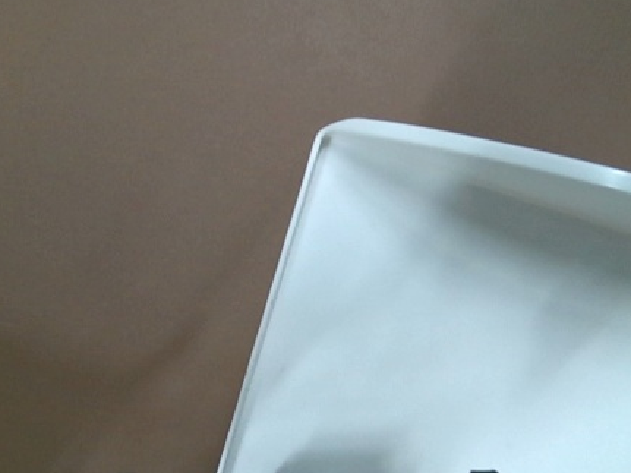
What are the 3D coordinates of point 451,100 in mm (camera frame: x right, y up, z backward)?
(80, 79, -333)

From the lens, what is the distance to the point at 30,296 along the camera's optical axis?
0.328 m

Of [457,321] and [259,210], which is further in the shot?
[259,210]

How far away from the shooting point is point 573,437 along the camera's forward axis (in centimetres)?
18.9

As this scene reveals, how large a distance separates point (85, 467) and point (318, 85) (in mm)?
262

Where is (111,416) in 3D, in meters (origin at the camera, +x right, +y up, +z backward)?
(-0.120, -0.106, -0.331)

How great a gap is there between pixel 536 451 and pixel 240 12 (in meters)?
0.270

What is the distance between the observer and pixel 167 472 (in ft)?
1.092

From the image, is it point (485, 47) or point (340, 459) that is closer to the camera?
point (340, 459)

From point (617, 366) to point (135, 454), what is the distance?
0.270 m

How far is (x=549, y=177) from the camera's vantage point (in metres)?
0.139

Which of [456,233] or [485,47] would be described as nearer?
[456,233]

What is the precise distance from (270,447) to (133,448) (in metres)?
0.176

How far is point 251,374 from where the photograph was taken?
19.1cm

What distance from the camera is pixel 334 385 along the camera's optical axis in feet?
0.626

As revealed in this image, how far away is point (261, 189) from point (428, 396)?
176mm

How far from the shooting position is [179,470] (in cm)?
33.3

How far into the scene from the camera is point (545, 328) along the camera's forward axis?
18.9 cm

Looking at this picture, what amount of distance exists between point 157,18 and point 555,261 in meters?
0.254

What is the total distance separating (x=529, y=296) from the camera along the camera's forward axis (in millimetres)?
189

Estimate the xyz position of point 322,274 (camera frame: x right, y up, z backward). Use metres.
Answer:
(0.003, -0.013, -0.189)
